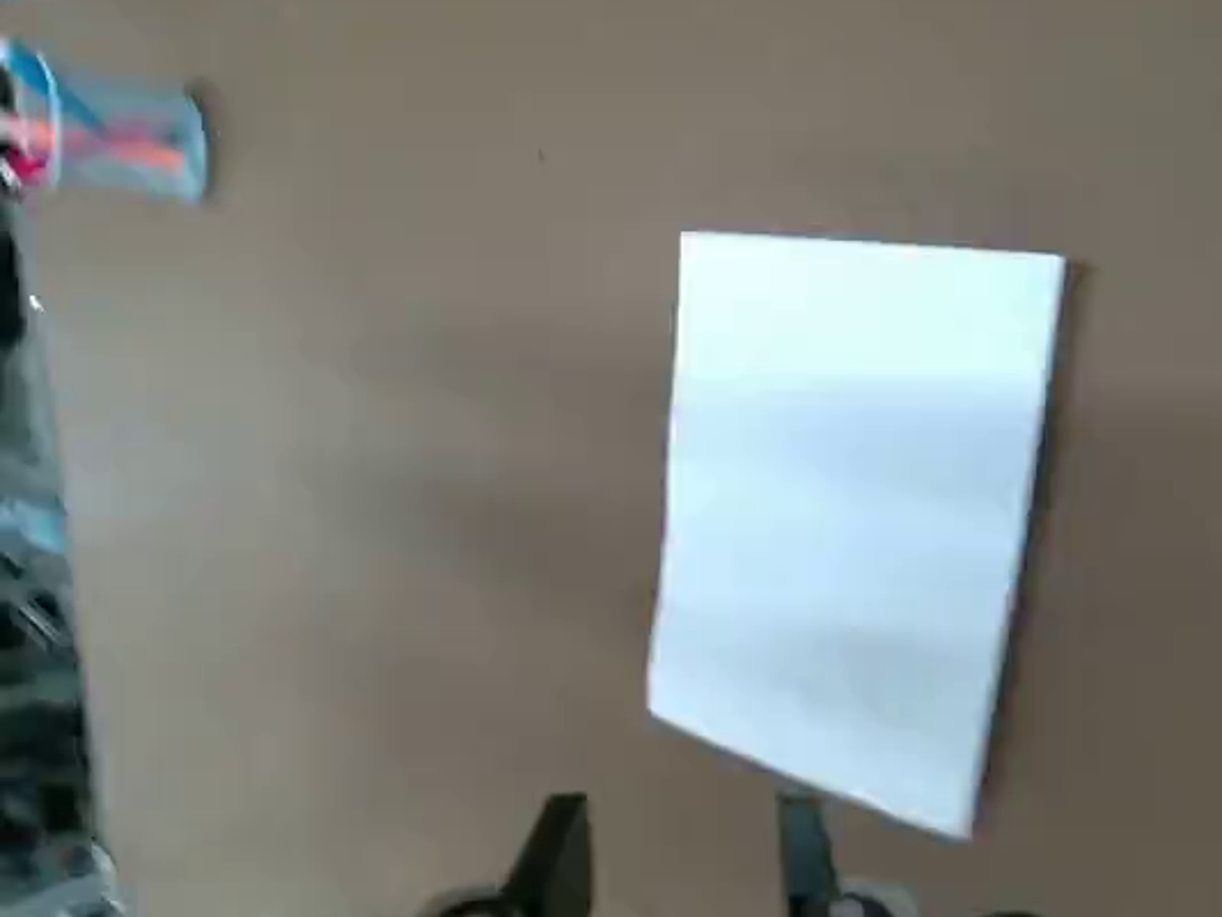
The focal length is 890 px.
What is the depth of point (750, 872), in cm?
41.0
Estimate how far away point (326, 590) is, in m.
0.65
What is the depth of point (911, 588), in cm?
33.6
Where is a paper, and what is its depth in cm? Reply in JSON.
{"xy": [863, 383], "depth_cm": 34.0}
